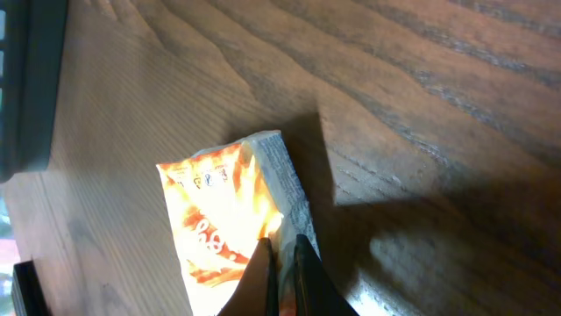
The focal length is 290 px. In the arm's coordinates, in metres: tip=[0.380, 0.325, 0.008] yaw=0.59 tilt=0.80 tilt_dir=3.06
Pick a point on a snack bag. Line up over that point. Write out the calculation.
Snack bag: pixel (237, 201)
Going straight down, the gripper lands at: (307, 249)
Gap right in the picture ≈ -0.013 m
Gap up in the picture ≈ 0.020 m
Picture right, in the arm's axes = (cos(yaw), sin(yaw)) = (cos(0.59), sin(0.59)) = (0.831, 0.556)
Picture up, in the arm's axes = (-sin(yaw), cos(yaw)) = (-0.556, 0.831)
Move = gap right · picture right + gap up · picture up = -0.013 · (0.831, 0.556) + 0.020 · (-0.556, 0.831) = (-0.022, 0.009) m
Goal = tip + move = (0.380, 0.325) + (-0.022, 0.009) = (0.358, 0.334) m
Length of the move = √((-0.022)² + 0.009²) = 0.024 m
Lined up already (within 0.02 m)? 0.024 ≥ 0.02, so no
